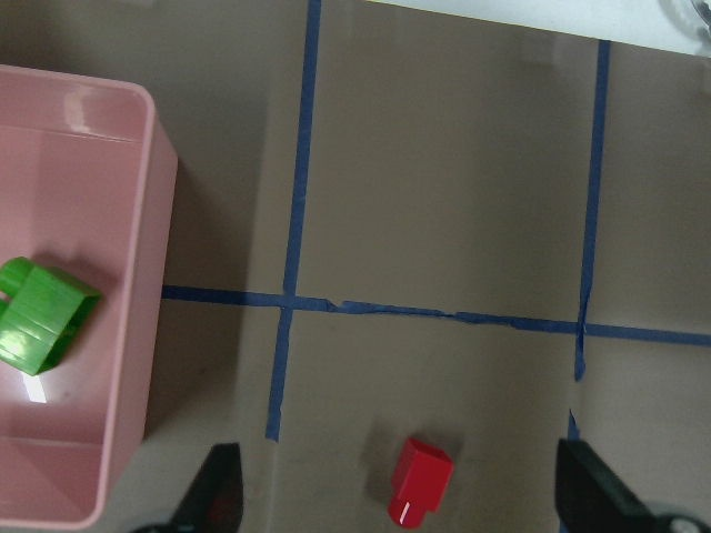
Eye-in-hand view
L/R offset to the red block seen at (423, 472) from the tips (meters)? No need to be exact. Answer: 0.03 meters to the right
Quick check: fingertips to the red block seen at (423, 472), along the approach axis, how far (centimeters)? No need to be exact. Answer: Approximately 20 centimeters
